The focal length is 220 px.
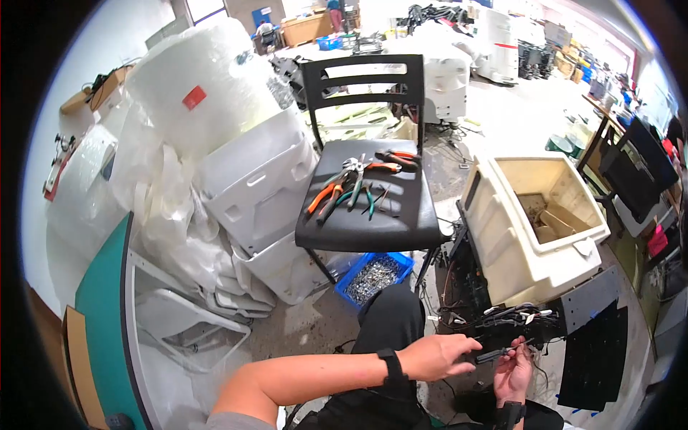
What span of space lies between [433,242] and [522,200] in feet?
1.322

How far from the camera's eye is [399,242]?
1.889 feet

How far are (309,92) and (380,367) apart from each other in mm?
712

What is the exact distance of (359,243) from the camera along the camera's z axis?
0.593 meters

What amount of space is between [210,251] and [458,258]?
0.823 m

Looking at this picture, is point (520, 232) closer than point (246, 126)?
Yes

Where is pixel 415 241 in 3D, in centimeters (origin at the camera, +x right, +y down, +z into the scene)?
(14.7, 3.9, 57.1)

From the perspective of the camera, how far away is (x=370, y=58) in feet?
1.720

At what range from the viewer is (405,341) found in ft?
1.252

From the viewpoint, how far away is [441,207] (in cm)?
111.3

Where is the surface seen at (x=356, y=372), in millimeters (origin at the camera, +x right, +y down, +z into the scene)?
(-5, 195, 250)

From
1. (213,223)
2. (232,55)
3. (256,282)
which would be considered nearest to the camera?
(232,55)

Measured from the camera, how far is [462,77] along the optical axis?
1.034 meters

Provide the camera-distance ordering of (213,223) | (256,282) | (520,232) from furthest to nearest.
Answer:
(256,282)
(213,223)
(520,232)

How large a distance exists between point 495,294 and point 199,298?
894mm

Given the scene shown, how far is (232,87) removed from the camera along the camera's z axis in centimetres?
48.5

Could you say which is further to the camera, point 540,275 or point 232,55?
point 232,55

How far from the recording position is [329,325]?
0.871m

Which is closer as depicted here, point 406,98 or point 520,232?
point 520,232

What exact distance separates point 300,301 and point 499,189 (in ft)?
2.884

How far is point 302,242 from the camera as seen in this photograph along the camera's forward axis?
617 millimetres

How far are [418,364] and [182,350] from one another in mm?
1318

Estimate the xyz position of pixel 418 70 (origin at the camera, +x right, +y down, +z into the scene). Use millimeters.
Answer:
(169, -454, 509)
